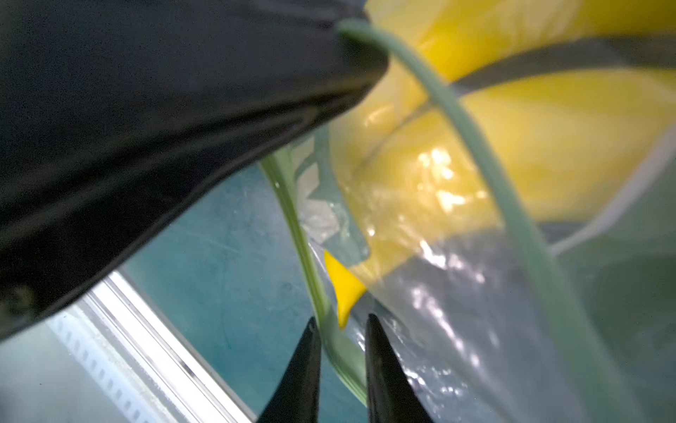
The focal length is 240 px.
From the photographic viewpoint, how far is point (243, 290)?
0.130m

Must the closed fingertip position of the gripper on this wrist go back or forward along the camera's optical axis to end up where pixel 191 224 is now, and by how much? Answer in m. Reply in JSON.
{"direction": "forward", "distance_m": 0.035}

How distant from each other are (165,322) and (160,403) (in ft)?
0.263

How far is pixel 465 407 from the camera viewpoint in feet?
0.337

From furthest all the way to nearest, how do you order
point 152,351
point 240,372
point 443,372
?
point 152,351, point 240,372, point 443,372

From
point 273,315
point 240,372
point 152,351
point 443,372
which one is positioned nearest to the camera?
point 443,372

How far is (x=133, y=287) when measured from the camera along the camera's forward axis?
0.162 metres

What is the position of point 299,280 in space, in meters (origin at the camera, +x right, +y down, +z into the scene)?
(-0.018, 0.035, 0.115)

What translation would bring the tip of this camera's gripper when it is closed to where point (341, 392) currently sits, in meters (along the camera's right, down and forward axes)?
(0.002, 0.041, 0.028)

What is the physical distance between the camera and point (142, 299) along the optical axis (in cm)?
16.2

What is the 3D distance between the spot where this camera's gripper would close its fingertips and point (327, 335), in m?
0.023

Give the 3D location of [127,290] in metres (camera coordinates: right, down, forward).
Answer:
(-0.145, 0.057, 0.164)

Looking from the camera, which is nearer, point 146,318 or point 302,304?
point 302,304

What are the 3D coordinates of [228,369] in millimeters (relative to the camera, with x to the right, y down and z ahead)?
(-69, 99, 151)

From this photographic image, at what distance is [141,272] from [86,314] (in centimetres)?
8.9

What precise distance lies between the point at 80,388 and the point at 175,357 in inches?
6.49

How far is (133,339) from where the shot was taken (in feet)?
0.578

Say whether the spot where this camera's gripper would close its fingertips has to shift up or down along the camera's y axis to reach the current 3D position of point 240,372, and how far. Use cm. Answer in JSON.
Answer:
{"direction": "down", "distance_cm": 4.8}

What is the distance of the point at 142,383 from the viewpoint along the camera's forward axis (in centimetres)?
18.7

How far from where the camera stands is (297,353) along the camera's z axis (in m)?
0.075

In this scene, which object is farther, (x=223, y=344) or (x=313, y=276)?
(x=223, y=344)

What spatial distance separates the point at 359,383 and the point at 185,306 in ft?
0.376

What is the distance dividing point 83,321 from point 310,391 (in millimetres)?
241

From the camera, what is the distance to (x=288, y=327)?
12.5cm

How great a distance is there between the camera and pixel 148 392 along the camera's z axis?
0.614 ft

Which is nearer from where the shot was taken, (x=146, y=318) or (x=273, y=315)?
(x=273, y=315)

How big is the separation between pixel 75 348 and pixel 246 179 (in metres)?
0.252
